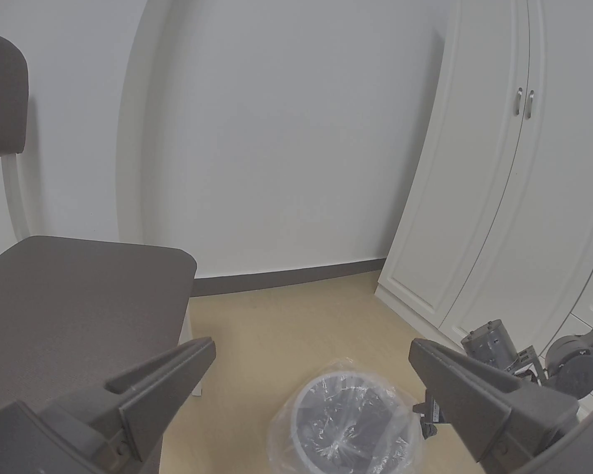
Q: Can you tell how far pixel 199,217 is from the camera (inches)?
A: 29 inches
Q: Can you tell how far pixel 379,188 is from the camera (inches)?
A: 43 inches
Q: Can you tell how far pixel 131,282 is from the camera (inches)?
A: 10 inches
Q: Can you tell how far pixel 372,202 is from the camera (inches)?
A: 44 inches
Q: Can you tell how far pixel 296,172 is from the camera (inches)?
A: 33 inches
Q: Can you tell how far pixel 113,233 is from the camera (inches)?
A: 15 inches
